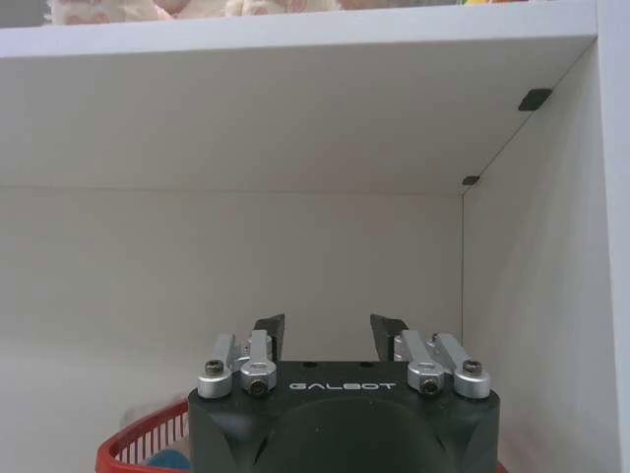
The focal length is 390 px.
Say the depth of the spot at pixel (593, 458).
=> approximately 15.0 centimetres
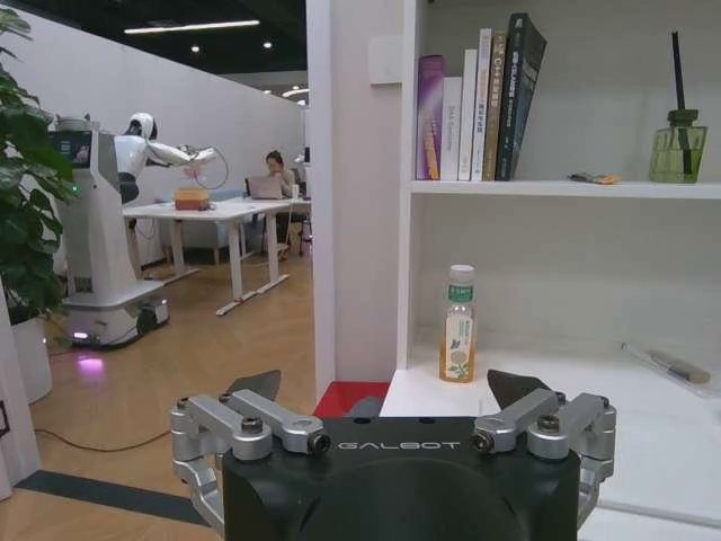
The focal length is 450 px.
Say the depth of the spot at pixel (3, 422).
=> approximately 151.0 centimetres
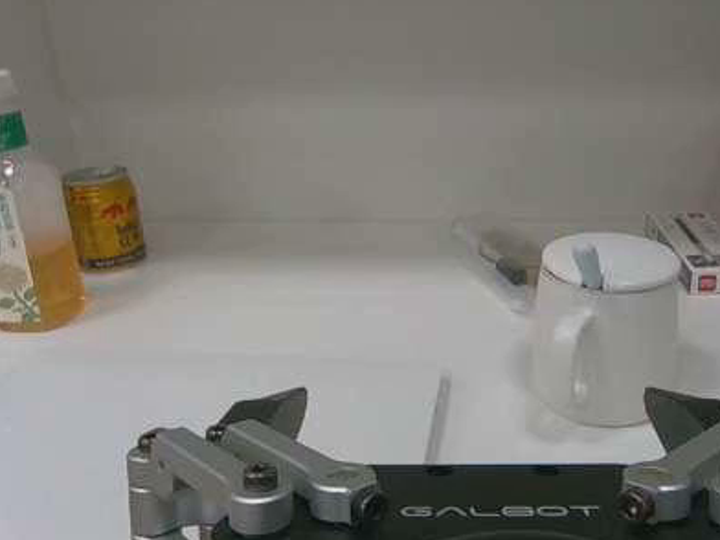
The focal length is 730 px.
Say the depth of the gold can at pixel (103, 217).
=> approximately 69.8 centimetres
